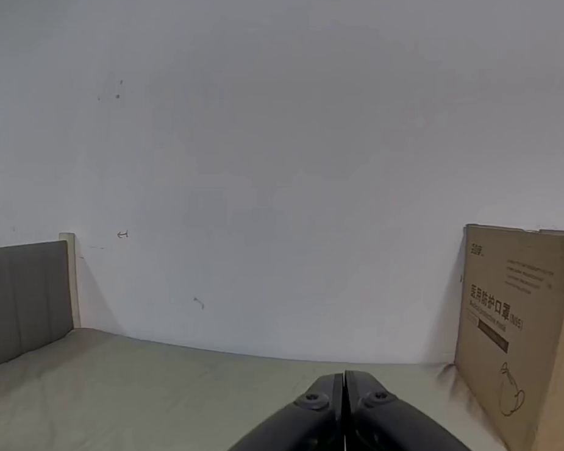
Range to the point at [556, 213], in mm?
Estimated at 978 millimetres.

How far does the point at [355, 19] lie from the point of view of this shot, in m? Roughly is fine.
Roughly 1.10 metres from the viewpoint.

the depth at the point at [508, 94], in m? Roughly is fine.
I'd say 1.00 metres.

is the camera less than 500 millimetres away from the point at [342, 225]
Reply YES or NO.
NO

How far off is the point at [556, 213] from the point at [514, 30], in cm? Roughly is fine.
That's roughly 73 centimetres.

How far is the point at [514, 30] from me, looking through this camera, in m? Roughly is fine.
0.97 metres.

